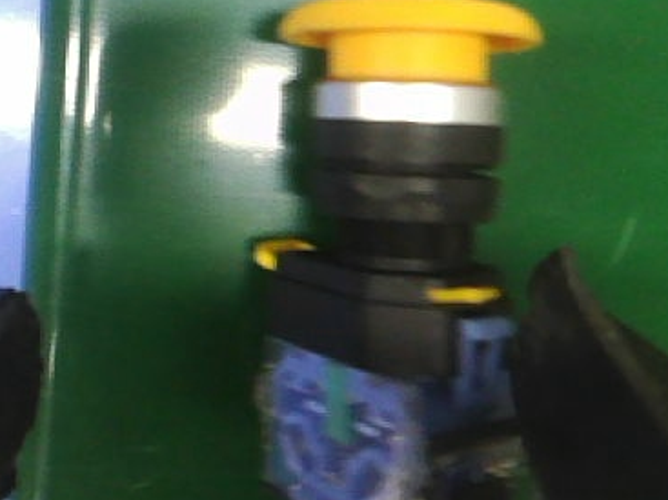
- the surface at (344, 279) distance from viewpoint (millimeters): 128
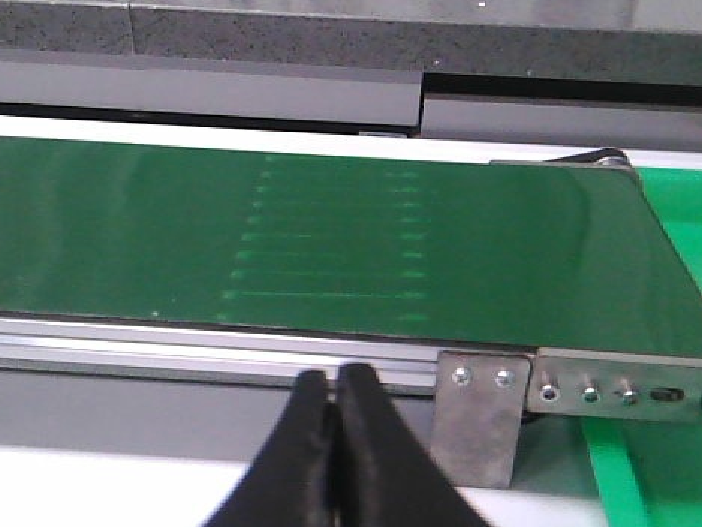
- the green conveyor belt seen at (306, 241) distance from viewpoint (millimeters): 326
